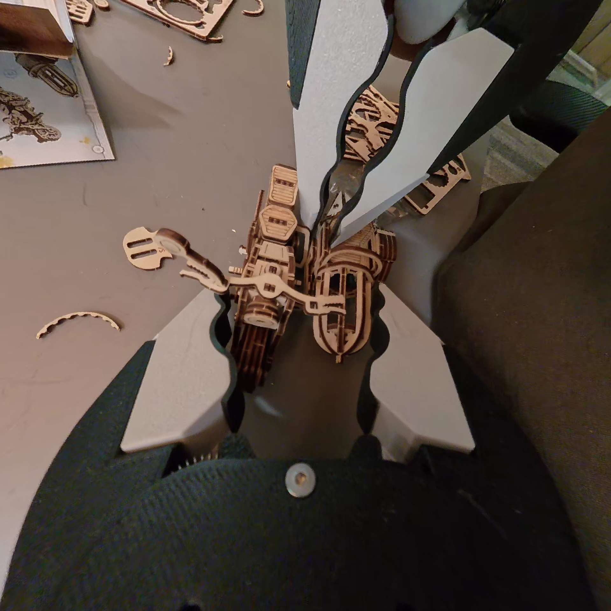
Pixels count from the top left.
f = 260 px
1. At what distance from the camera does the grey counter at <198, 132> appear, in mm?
About 187 millimetres
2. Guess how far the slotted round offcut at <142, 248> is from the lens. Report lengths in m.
About 0.147 metres
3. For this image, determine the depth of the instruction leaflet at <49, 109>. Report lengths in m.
About 0.155 metres
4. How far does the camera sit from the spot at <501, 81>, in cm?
About 8.5 centimetres
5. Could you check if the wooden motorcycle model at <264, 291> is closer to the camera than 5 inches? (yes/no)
Yes
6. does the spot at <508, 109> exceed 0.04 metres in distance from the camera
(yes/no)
Yes
